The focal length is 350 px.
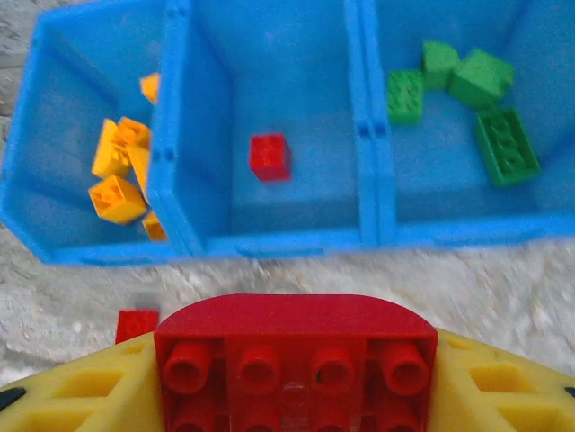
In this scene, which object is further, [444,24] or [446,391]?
[444,24]

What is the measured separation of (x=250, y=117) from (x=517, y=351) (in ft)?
1.075

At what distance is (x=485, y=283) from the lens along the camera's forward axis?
0.292m

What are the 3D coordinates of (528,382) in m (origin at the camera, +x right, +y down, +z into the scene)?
(0.048, 0.033, 0.070)

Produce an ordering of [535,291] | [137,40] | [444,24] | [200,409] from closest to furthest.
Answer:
[200,409], [535,291], [444,24], [137,40]

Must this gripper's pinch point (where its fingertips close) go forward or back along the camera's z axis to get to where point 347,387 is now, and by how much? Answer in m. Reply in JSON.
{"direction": "back", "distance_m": 0.020}

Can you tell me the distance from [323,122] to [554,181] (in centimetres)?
20.6

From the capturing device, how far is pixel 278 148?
12.70 inches

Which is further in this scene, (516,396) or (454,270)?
(454,270)

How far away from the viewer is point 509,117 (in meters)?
0.303

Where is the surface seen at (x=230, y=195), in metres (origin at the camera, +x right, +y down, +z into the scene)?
(-0.059, -0.021, 0.359)

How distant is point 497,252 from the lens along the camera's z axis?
0.973 ft

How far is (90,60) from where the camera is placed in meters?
0.373

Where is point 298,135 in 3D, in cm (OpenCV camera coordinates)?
(1.0, -8.4, 36.5)

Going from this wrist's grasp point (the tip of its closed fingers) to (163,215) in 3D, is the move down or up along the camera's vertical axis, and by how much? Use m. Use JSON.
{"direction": "up", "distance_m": 0.036}

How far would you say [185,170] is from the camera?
0.273 metres

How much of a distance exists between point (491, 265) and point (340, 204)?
0.455 feet

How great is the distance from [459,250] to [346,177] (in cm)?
12.0

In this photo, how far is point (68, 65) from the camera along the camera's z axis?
35.7 centimetres

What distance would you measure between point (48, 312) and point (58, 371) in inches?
14.81

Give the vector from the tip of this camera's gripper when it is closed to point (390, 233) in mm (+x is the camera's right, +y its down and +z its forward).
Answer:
(73, -23, 162)

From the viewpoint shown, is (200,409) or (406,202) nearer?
(200,409)

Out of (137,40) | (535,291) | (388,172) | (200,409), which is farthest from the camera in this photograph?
(137,40)

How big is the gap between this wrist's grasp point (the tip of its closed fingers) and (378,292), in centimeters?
23.1

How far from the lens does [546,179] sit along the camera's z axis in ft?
0.911

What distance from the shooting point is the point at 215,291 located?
0.341 metres

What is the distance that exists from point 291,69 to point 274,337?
1.190 feet
